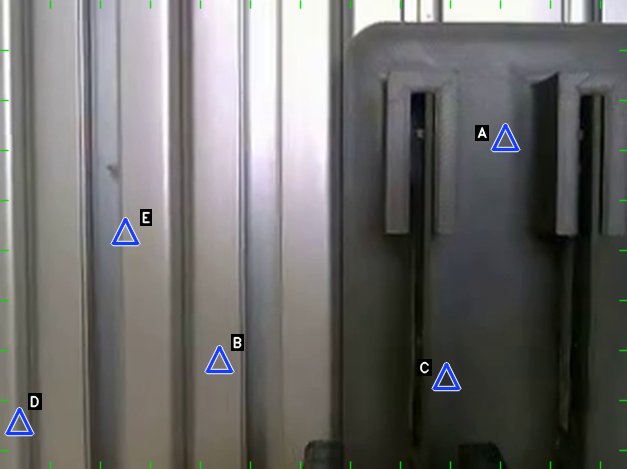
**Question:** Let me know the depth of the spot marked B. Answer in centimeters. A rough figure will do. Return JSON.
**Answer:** {"value_cm": 21}

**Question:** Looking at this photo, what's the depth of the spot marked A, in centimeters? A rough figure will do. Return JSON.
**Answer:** {"value_cm": 19}

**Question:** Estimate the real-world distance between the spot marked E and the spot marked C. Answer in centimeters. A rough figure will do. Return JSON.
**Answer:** {"value_cm": 9}

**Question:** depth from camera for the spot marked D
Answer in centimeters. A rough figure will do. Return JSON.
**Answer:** {"value_cm": 21}

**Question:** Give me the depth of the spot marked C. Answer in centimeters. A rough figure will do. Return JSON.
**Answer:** {"value_cm": 19}

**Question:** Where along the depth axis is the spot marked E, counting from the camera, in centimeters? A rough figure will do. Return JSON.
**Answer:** {"value_cm": 21}

